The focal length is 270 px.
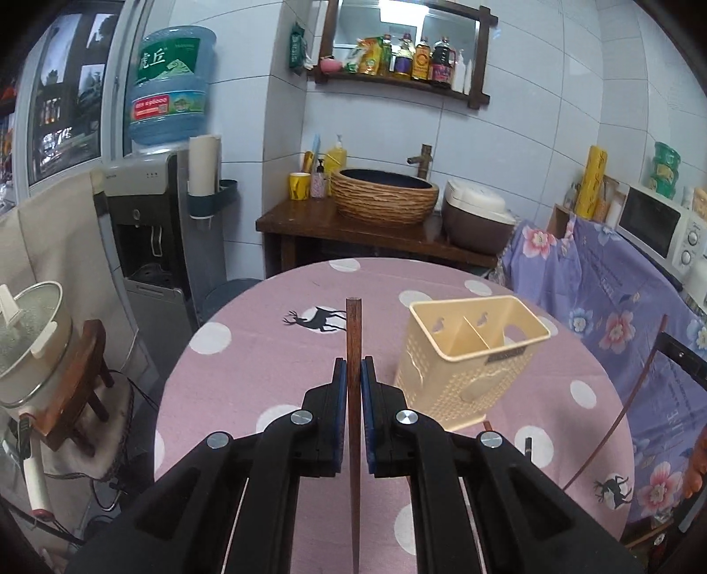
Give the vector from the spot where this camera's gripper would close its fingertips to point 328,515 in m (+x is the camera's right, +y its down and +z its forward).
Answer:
(-0.024, 0.175, 0.067)

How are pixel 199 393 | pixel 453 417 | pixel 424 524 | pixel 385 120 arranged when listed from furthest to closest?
pixel 385 120, pixel 199 393, pixel 453 417, pixel 424 524

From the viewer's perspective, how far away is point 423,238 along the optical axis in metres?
0.815

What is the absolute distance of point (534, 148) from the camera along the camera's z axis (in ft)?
3.036

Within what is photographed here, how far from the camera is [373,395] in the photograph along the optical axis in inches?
3.57

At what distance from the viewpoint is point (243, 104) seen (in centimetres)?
64.6

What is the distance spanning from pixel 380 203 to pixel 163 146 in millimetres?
684

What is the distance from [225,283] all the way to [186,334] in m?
0.246

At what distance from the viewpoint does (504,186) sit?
1.064 metres

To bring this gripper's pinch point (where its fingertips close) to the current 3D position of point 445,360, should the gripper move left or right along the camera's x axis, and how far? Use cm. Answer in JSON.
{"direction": "right", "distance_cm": 6.6}

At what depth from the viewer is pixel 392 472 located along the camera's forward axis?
6.4 cm

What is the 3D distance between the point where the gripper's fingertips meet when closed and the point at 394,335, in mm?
309

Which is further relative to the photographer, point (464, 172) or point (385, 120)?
point (464, 172)

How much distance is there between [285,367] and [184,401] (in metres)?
0.147

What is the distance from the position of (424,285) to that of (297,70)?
0.854 m

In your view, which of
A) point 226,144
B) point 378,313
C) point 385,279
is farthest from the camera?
point 226,144

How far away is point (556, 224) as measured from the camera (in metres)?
1.055

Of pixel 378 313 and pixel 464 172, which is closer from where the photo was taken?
pixel 378 313

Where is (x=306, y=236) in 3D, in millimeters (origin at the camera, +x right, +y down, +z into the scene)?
(-160, -204, 894)

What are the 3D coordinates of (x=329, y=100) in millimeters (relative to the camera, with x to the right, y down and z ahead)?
(-106, -847, 948)

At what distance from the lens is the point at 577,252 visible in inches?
33.64

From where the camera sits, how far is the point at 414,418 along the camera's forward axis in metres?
0.074

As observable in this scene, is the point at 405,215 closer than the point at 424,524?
No

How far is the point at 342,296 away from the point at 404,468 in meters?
0.442

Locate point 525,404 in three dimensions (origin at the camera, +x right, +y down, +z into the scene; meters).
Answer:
(0.255, 0.161, 0.323)

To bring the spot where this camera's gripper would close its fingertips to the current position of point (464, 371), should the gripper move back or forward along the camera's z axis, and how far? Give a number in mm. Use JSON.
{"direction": "forward", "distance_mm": 69}

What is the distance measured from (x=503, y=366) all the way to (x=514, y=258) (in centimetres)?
70.2
